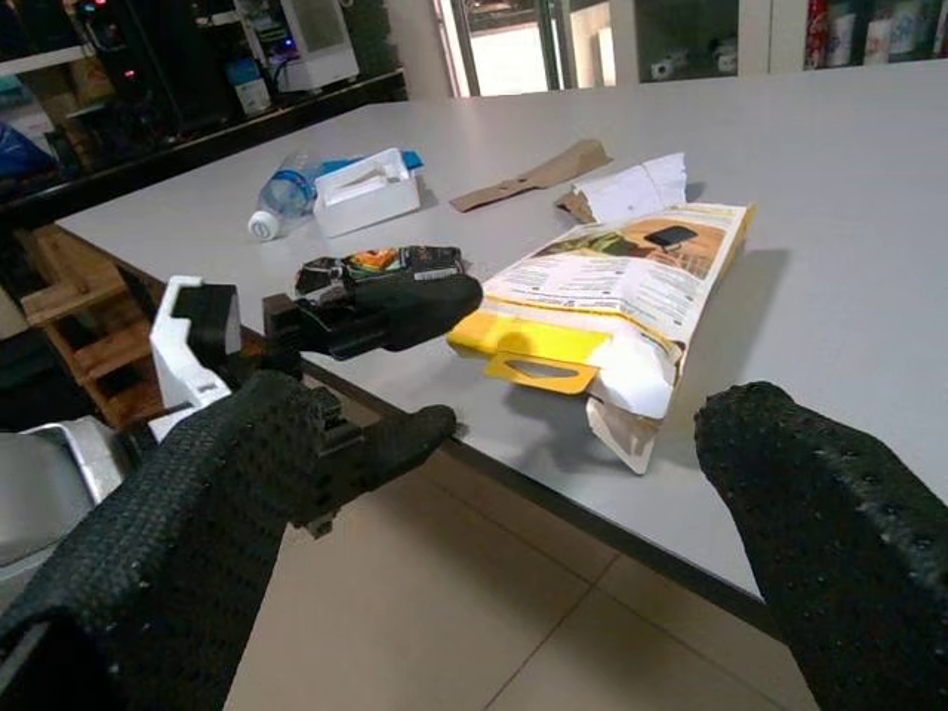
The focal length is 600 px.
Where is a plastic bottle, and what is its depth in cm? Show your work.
Location: (288, 196)
Endpoints: (267, 183), (308, 214)
Span in pixels = √((308 − 267)² + (214 − 183)²) = 51 px
Real span ≈ 5.6 cm
Distance from the camera = focal length × real span / span in pixels = 600 × 5.6 / 51 = 65.9 cm
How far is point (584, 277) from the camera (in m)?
0.293
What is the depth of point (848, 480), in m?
0.068
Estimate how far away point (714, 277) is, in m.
0.301
